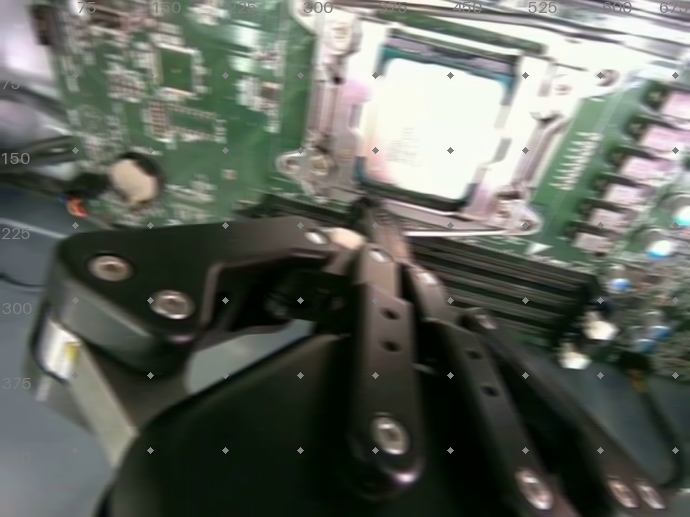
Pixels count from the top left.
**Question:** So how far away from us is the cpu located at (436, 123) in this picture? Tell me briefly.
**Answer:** Estimated at 14.1 cm.

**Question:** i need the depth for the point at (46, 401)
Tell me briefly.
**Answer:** Approximately 7.9 cm.

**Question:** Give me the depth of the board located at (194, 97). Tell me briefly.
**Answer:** That's 16.0 cm.

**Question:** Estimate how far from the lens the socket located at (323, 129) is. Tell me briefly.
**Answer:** It's roughly 15.2 cm from the lens.

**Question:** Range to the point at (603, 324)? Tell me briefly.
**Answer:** 16.9 cm, roughly.

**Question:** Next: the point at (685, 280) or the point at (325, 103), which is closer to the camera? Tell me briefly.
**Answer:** The point at (325, 103), it seems.

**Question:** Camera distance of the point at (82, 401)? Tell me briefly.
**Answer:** Close to 7.1 cm.

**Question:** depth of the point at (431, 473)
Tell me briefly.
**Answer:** Roughly 6.9 cm.

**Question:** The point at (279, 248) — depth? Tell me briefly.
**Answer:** I'd estimate 10.1 cm.

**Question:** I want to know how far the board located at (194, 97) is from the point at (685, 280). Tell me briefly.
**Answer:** I'd say 20.5 cm.

